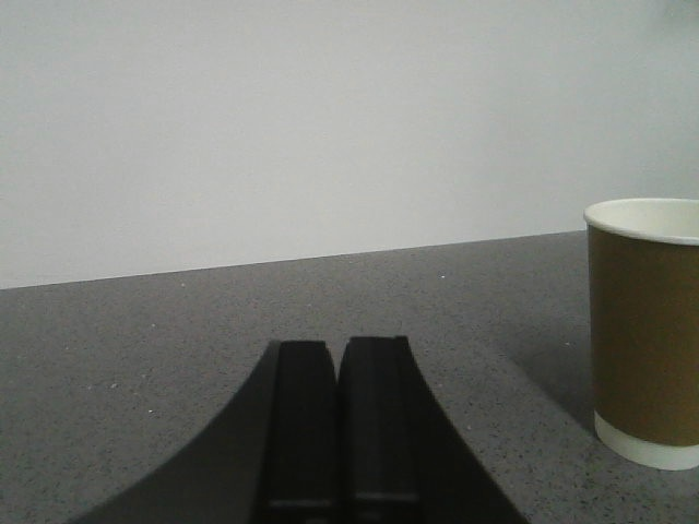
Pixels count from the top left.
In this picture, how far from the camera is the point at column 70, row 157?
Looks like 62.2 cm.
From the camera, how far is the point at column 644, row 481?
Estimated at 28.6 cm.
Give me the range from the camera to the point at column 555, row 349.
About 43.1 cm from the camera.
i need the depth for the point at column 226, row 199
Approximately 66.5 cm.
Based on this photo, what's the distance between the point at column 226, row 199 and the point at column 70, row 157?
I get 18.0 cm.
Distance of the point at column 663, row 84 from the lens?
Estimated at 71.7 cm.
